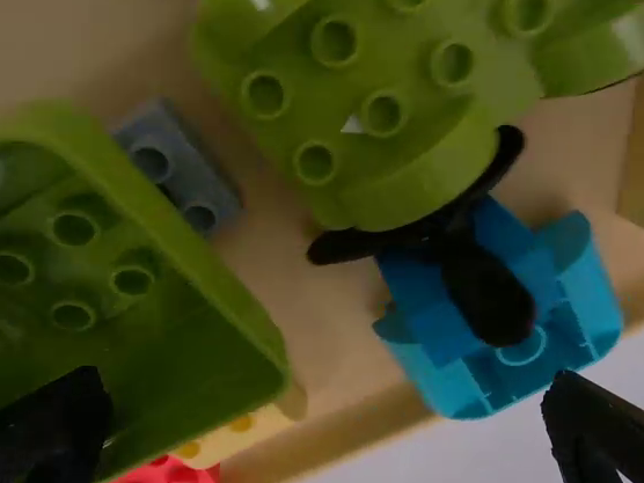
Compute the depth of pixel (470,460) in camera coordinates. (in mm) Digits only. 165
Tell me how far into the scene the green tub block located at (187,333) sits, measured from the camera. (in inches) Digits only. 4.2
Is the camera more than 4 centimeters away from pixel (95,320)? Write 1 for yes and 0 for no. 1
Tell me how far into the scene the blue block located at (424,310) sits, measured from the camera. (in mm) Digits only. 94
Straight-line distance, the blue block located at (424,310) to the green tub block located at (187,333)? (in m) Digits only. 0.054
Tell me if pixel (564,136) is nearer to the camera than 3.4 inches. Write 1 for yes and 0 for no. 0
